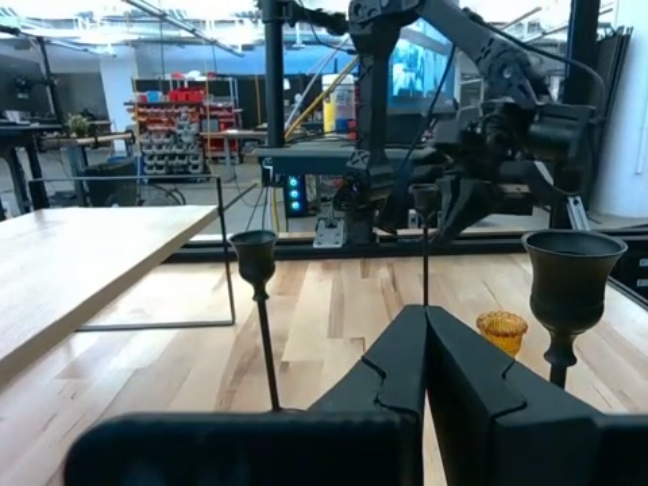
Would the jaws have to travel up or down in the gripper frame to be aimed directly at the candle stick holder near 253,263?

down

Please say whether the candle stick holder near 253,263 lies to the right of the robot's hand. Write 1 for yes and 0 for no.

0

